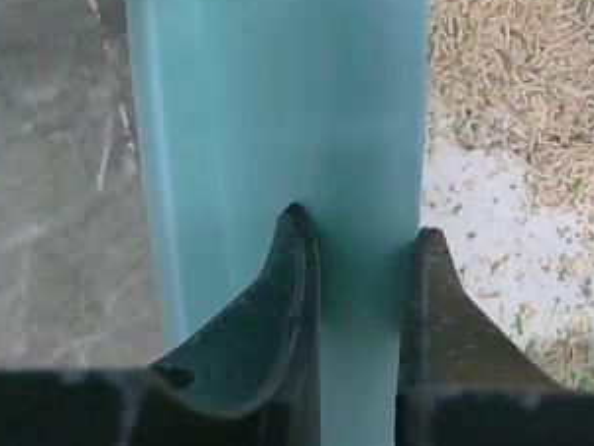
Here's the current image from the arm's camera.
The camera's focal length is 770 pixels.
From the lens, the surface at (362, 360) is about 85 millimeters away.
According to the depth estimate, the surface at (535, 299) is 327 millimeters from the camera.
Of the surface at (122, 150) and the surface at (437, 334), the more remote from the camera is the surface at (122, 150).
